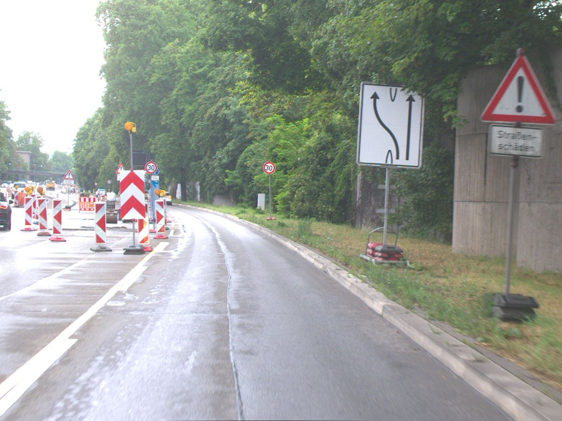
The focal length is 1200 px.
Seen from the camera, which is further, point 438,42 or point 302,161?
point 302,161

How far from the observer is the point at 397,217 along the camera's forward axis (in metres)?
38.1

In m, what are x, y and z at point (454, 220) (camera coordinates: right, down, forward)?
(4.69, 0.28, 32.66)

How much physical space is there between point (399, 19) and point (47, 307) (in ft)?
30.9

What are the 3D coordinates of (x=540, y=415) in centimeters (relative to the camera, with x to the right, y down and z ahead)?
(164, 129, 765)

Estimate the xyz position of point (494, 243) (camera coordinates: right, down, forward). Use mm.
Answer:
(4689, 727, 26497)

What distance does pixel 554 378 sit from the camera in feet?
30.2

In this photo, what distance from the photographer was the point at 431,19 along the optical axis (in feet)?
69.8

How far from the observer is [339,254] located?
87.7 feet

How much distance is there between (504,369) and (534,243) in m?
13.9

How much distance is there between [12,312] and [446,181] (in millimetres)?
19365

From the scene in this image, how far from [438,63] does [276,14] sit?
24.8 m

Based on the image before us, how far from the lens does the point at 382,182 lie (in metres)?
45.7

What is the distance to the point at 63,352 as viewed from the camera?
1130 centimetres

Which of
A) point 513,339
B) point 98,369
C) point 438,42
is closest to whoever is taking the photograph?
point 98,369

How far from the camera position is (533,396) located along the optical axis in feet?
27.2

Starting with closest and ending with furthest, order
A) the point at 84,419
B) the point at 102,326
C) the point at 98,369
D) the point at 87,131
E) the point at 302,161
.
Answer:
the point at 84,419
the point at 98,369
the point at 102,326
the point at 87,131
the point at 302,161

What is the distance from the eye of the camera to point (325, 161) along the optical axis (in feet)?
204

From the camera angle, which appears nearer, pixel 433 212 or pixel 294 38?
pixel 433 212

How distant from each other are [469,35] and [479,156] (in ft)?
14.5

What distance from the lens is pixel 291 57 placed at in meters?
48.0

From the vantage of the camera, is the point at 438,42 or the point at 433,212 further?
the point at 433,212

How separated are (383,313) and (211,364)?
500 cm
